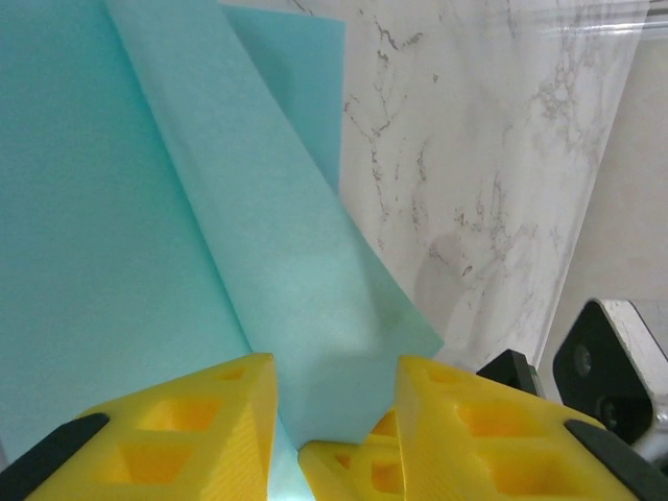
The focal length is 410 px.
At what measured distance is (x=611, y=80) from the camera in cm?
47.4

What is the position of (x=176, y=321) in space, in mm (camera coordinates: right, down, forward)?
(-39, 18, 102)

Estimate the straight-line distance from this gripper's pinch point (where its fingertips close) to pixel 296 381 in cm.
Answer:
4.2

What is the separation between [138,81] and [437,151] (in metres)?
0.137

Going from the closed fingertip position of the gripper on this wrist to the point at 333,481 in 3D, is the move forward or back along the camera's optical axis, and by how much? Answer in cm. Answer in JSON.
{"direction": "forward", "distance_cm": 3.8}

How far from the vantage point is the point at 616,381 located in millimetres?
118

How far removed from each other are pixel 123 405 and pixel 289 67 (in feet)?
0.290

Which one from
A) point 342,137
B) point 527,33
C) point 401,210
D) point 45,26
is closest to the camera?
point 45,26

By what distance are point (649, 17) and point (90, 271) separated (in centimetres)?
78.2

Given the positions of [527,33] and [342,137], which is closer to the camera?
[342,137]

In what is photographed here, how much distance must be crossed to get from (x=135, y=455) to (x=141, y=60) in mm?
70

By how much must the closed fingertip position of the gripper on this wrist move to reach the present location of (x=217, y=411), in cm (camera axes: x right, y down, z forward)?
(-2.0, -0.3, -2.9)

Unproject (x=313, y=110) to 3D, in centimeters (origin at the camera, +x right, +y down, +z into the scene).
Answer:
(-0.6, -4.1, 12.0)

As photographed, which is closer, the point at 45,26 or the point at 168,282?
the point at 45,26

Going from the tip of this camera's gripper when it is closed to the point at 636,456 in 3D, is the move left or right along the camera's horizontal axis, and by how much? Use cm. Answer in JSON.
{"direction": "right", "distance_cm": 4.0}

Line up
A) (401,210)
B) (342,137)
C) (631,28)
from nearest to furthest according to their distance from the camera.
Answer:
(342,137)
(401,210)
(631,28)

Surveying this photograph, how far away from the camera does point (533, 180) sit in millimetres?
323

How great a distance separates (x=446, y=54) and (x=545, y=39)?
0.138m

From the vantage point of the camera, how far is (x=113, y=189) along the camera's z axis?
0.270 feet

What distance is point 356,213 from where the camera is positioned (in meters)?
0.149

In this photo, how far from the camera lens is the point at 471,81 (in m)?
0.194

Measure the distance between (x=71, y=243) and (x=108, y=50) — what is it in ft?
0.122

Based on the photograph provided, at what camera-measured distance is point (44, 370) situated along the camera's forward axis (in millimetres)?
81

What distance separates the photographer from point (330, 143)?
0.129 m

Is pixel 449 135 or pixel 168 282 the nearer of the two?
pixel 168 282

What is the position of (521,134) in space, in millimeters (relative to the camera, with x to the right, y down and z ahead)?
(125, -76, 270)

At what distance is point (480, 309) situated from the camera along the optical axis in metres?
0.298
